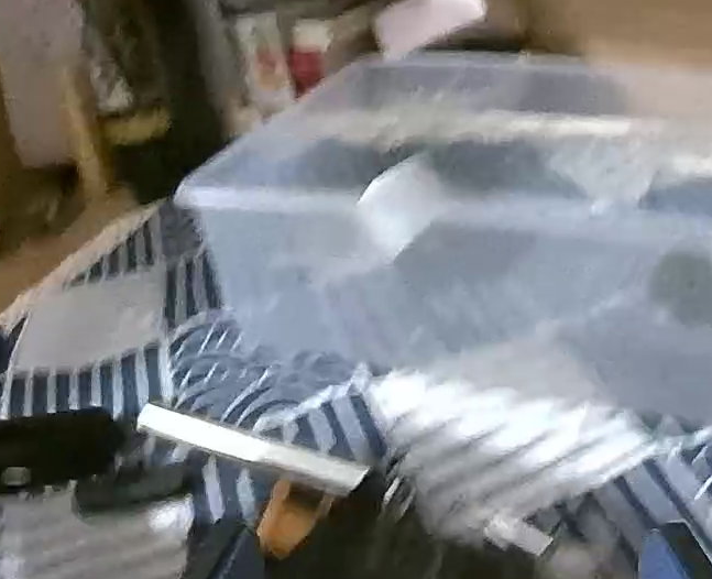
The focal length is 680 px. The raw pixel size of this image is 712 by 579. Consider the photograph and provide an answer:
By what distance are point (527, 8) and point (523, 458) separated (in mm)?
328

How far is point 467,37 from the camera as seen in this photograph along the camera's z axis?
387 mm

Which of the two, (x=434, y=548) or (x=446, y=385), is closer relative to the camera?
(x=434, y=548)

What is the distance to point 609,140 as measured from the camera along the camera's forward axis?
346 mm

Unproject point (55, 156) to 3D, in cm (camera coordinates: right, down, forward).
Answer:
(-23.8, -10.8, 49.3)

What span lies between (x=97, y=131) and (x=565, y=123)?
0.32 m

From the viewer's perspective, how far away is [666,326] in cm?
18.2

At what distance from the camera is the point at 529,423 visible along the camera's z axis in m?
0.21

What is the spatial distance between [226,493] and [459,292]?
0.329ft

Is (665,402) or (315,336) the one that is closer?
(665,402)

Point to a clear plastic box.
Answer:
[577,233]

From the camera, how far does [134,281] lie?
341 mm

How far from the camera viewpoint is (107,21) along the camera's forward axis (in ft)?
1.17

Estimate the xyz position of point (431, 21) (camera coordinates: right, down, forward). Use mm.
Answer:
(41, -160, 381)

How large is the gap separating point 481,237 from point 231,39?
28.3 cm

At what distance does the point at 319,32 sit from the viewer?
0.39 meters

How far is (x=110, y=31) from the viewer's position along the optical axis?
36.0cm

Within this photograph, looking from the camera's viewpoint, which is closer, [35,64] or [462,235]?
[462,235]
